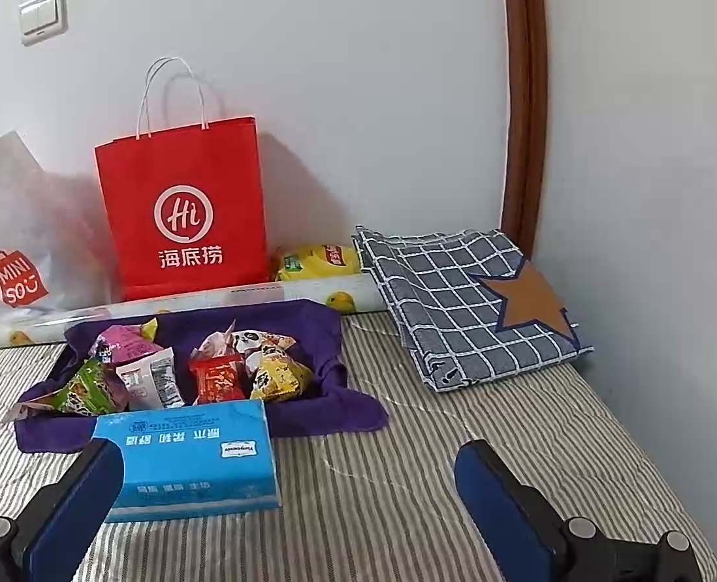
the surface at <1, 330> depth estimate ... 17.2in
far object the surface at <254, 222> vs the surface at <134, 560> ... the surface at <254, 222>
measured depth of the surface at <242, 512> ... 11.0in
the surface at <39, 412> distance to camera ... 11.9in
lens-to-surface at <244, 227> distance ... 21.2in
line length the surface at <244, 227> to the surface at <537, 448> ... 17.9in
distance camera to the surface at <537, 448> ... 14.1in
